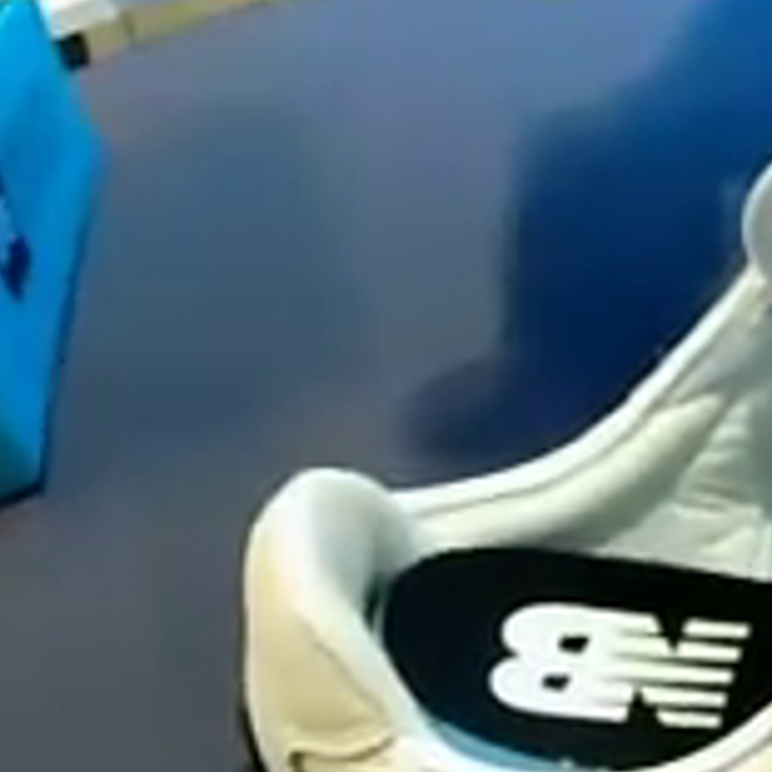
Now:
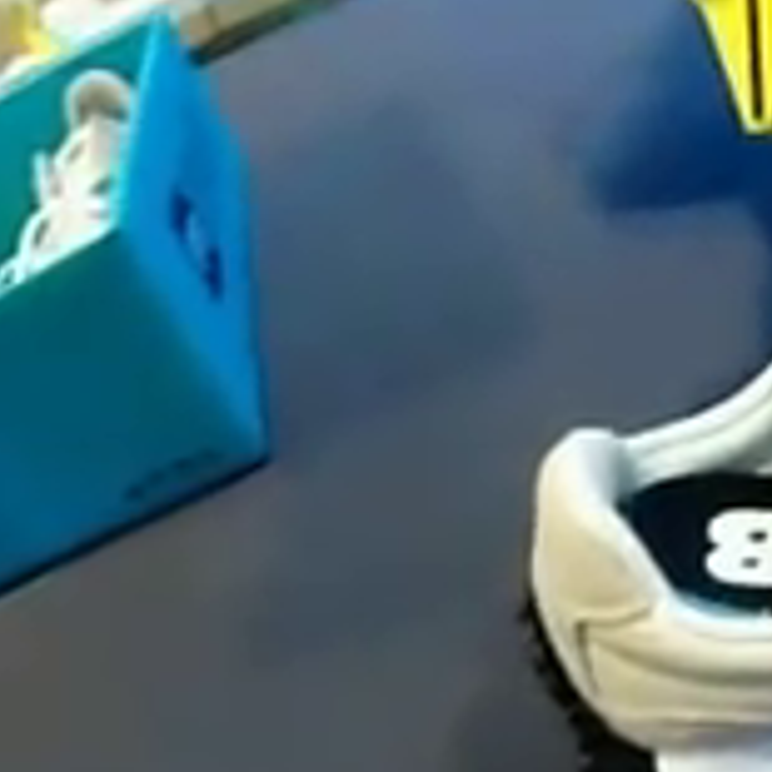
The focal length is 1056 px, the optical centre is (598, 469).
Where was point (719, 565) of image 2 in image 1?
[510, 683]
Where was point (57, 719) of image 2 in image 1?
out of view
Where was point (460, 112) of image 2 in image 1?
[333, 126]
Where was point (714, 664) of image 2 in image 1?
out of view
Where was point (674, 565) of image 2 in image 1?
[438, 684]
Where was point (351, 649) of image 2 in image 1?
[86, 728]
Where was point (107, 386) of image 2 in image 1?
out of view
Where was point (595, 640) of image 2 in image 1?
out of view
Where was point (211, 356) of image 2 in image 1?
out of view
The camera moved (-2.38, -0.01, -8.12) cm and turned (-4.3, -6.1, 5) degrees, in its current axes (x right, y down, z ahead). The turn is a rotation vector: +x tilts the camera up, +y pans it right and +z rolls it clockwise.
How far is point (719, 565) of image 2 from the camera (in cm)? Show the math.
Same point in image 1: (510, 683)
Lens distortion: small
Corrected for the turn = (510, 683) rotated by (4.3, 6.1, -5) degrees = (638, 603)
Shift in x = 638 - 719 = -81 px
Pixels from centre = 638 - 598 = 40 px
Depth = (focal length * move right - pixels from centre * move ahead) / shift = (1056 * (-2.38) - 40 * (-8.12)) / (-81) = (-2513.28 - (-324.8)) / (-81) = -2188.48 / (-81) = 27.0 cm
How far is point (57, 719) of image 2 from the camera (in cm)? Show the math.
Same point in image 1: out of view, so can't triangulate
Depth: about 40.2 cm
